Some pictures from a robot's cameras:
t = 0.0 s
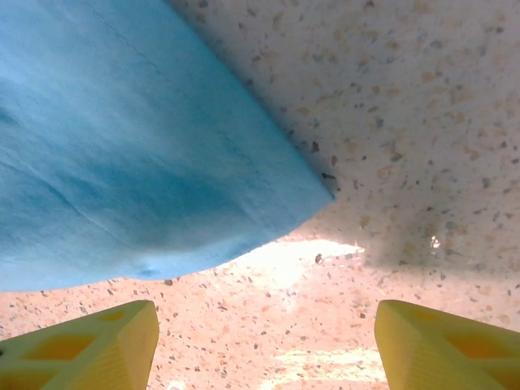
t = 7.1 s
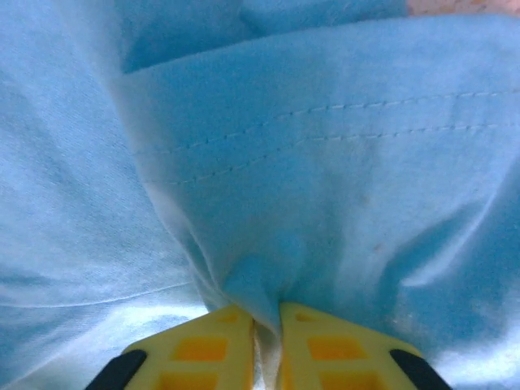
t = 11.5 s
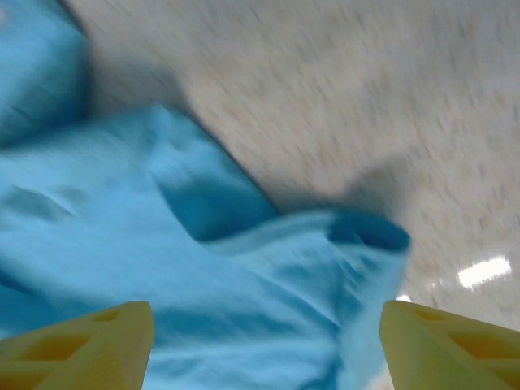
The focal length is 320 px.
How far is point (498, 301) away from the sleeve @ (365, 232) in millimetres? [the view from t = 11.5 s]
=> ~75 millimeters
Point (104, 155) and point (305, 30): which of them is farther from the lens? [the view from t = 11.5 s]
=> point (104, 155)
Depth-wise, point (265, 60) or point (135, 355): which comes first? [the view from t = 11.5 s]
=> point (135, 355)
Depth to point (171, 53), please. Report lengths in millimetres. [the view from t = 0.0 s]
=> ~95 millimeters
